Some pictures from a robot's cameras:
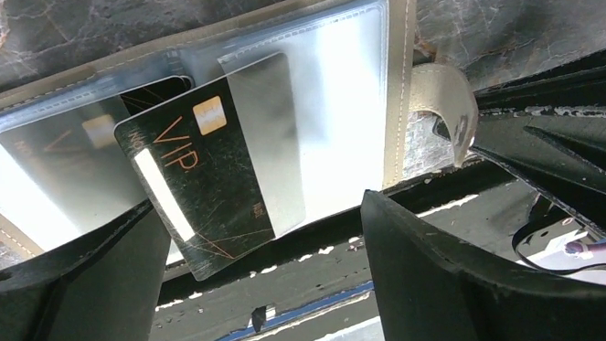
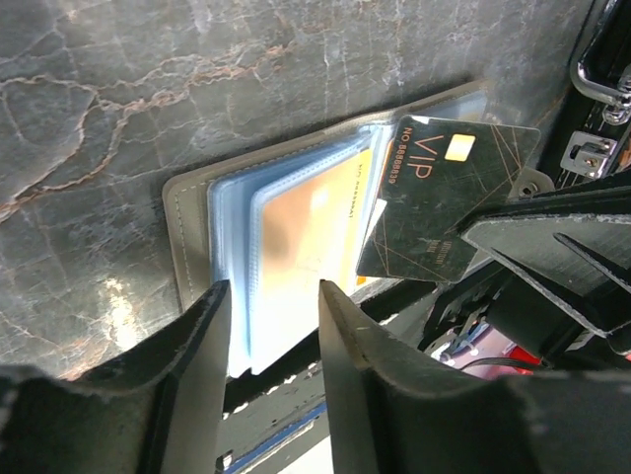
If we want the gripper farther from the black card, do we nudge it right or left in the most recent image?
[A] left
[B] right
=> A
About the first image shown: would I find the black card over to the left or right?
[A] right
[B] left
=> B
